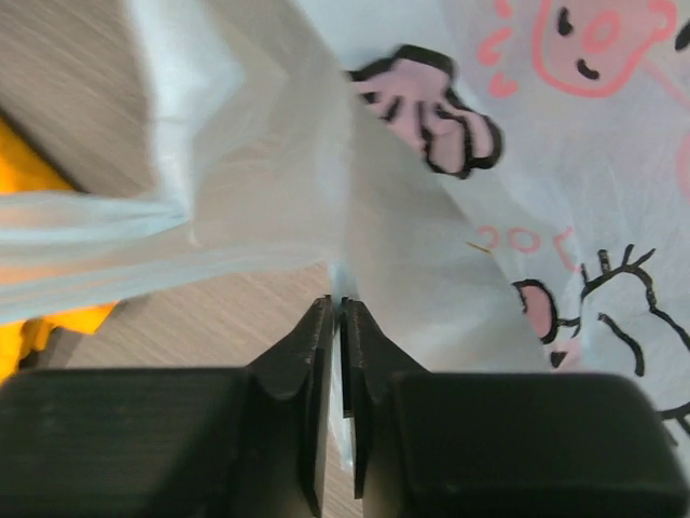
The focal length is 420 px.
Q1. How far apart are the surface at <523, 270> and the bag at <463, 227> in real space, point to point?
(A) 4 centimetres
(B) 9 centimetres
(C) 18 centimetres
(D) 2 centimetres
A1. A

Q2. From where this photo was taken, how far away is the surface at <431, 101>?
(A) 11 centimetres
(B) 7 centimetres
(C) 16 centimetres
(D) 23 centimetres
A2. D

Q3. is the camera less than 30 centimetres away from the surface at <523, 270>
(A) Yes
(B) No
A3. A

Q4. Give me the range from the camera to the bag at <463, 227>.
(A) 24 centimetres
(B) 12 centimetres
(C) 6 centimetres
(D) 46 centimetres
A4. A

Q5. The surface at <566, 307> is how far from the surface at <161, 225>?
(A) 41 centimetres
(B) 15 centimetres
(C) 25 centimetres
A5. C

Q6. Any idea how far the surface at <398, 290> is from the surface at <352, 66>?
(A) 28 centimetres
(B) 13 centimetres
(C) 6 centimetres
(D) 58 centimetres
A6. B

Q7. Tell me the distance from the viewpoint to the surface at <566, 307>.
(A) 44 centimetres
(B) 23 centimetres
A7. B

